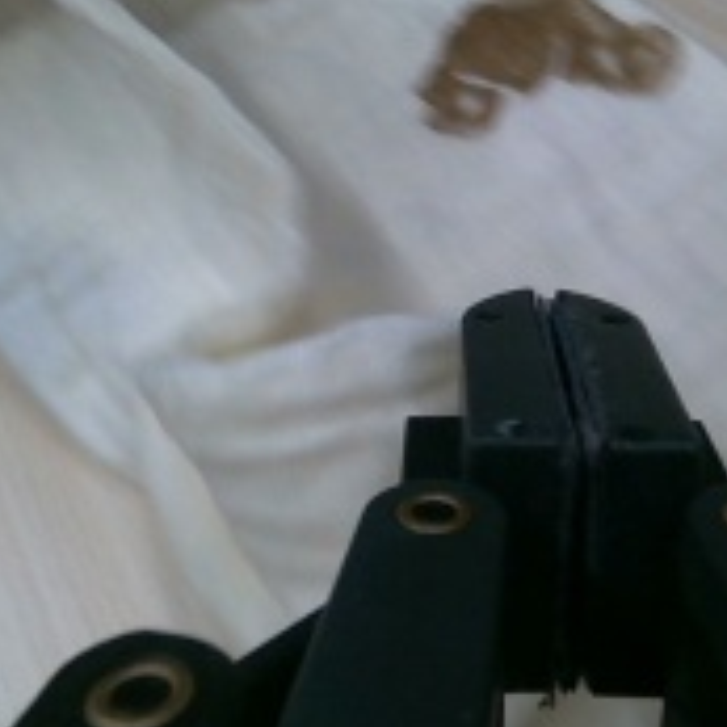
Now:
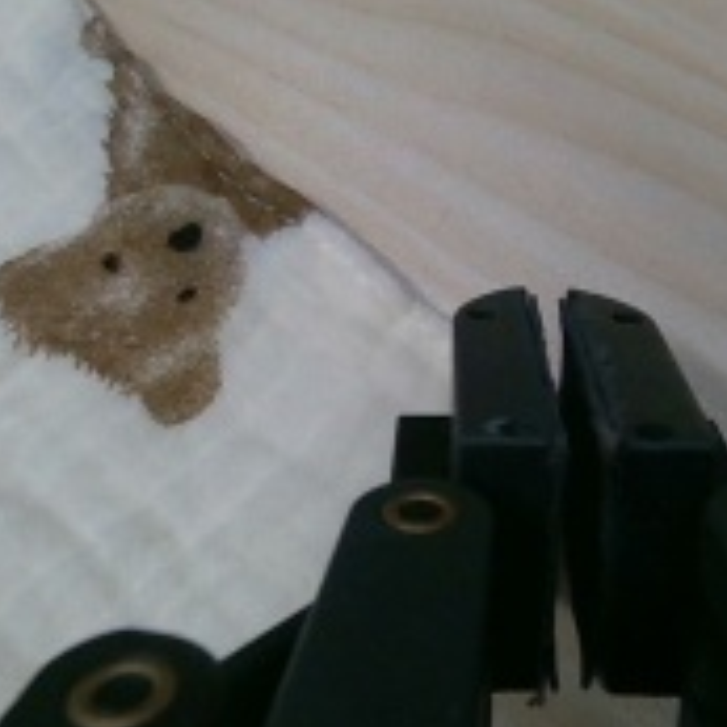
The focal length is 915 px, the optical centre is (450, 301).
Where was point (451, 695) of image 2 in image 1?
on the gripper
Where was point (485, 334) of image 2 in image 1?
on the gripper
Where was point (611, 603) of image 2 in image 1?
on the gripper
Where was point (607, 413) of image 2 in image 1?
on the gripper
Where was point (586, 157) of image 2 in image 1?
out of view
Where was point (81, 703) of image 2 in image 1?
on the gripper
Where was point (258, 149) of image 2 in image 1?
out of view
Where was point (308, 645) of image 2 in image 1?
on the gripper
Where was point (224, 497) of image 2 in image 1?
out of view
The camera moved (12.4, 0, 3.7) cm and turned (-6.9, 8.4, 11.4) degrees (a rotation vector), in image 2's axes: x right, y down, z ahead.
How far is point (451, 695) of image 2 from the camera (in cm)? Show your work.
Match in image 1: it moves with the camera, so can't triangulate
Depth ≈ 5.3 cm
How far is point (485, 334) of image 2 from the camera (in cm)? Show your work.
Match in image 1: it moves with the camera, so can't triangulate
Depth ≈ 9.2 cm
